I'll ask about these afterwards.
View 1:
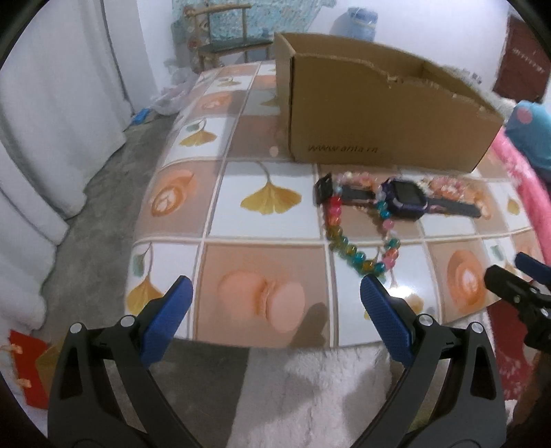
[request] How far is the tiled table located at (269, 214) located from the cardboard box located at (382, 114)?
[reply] Approx. 14.0cm
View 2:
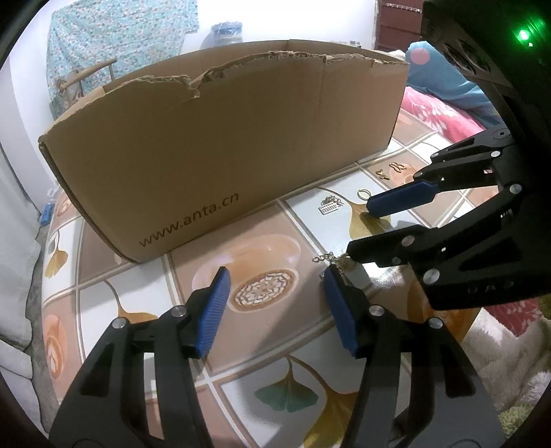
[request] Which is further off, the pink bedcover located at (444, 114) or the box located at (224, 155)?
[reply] The pink bedcover
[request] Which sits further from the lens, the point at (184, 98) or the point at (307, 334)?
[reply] The point at (307, 334)
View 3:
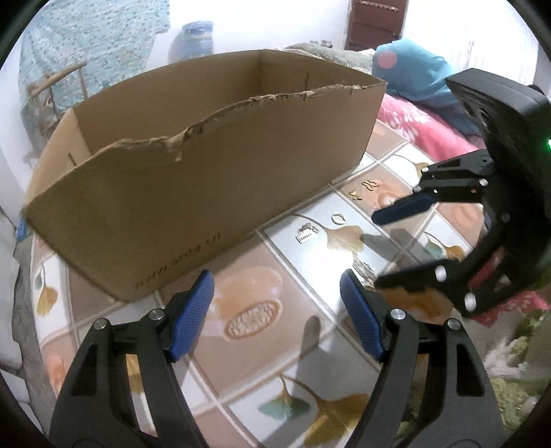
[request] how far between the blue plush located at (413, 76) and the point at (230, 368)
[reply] Approx. 69.9cm
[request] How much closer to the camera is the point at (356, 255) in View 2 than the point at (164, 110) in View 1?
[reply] 101.4cm
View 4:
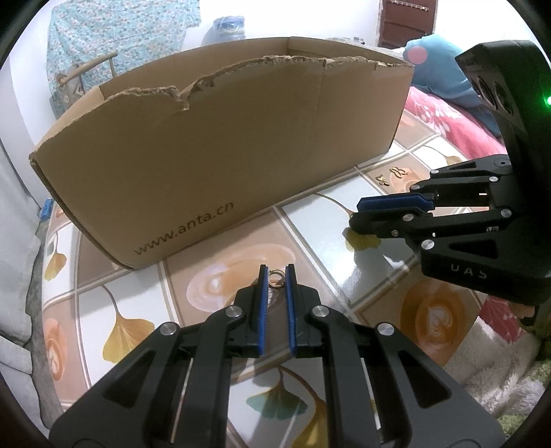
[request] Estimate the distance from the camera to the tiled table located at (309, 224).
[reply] Approx. 15.9cm
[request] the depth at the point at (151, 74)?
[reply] Approx. 19.1cm
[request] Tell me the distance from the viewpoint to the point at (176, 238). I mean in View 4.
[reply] Approx. 13.2cm
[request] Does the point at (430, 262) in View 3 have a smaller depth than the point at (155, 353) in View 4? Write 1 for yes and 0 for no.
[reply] 0
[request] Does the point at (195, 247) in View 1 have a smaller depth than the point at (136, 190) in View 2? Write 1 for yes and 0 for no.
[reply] 0
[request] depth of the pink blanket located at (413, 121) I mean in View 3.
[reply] Approx. 34.0cm
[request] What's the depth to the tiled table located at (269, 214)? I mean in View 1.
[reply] Approx. 18.0cm
